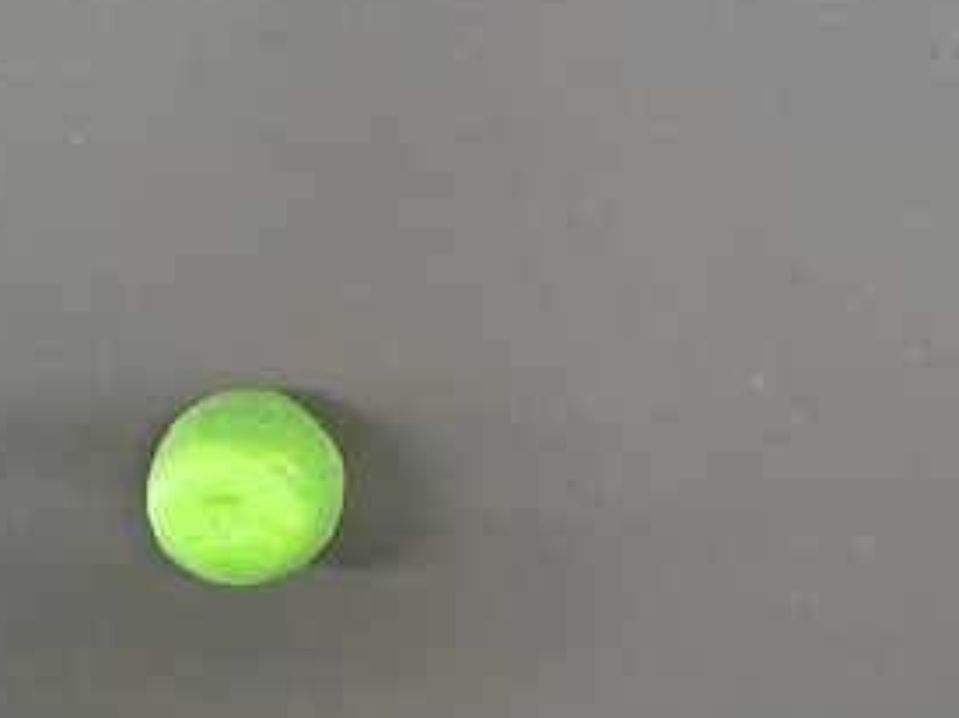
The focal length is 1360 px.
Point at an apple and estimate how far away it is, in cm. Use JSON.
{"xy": [246, 492], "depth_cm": 51.0}
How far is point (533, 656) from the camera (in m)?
0.59
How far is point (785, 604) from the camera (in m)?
0.59
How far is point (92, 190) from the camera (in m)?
0.55
